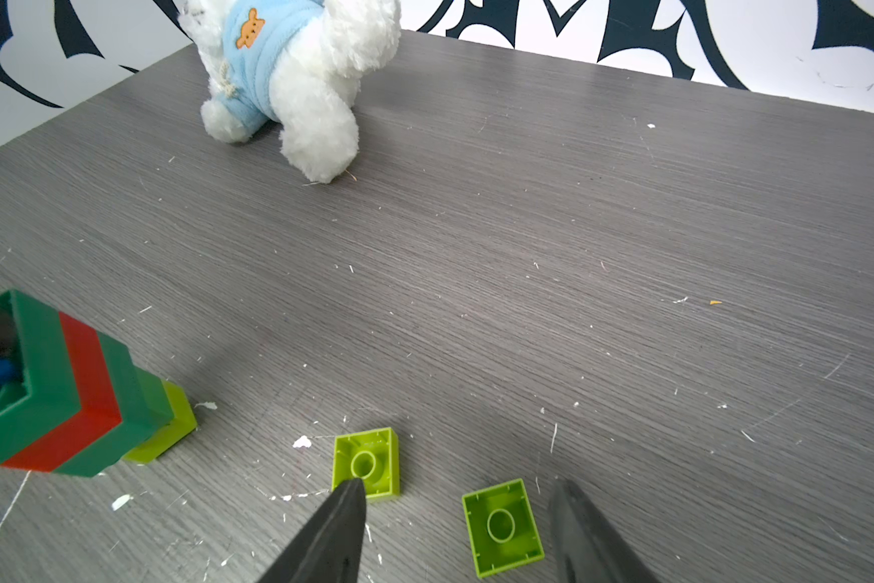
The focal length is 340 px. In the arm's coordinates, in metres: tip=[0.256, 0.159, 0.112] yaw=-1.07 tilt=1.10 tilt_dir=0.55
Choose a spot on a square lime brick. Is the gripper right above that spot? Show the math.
Square lime brick: pixel (502, 529)
Where the gripper would land: (481, 525)
Gap right in the image: about 0.009 m
Gap up in the image: about -0.002 m
Image right, in the arm's axes = (cos(yaw), sin(yaw)) = (cos(-1.07), sin(-1.07)) = (0.480, -0.877)
Image up, in the arm's axes = (-sin(yaw), cos(yaw)) = (0.877, 0.480)
Move = gap right * image right + gap up * image up = 0.009 * (0.480, -0.877) + (-0.002) * (0.877, 0.480) = (0.003, -0.009) m
Target = tip + move = (0.256, 0.159) + (0.003, -0.009) = (0.259, 0.150) m
Length of the move = sqrt(0.003^2 + (-0.009)^2) = 0.009 m
Lined up (within 0.02 m)? 0.009 < 0.02, so yes
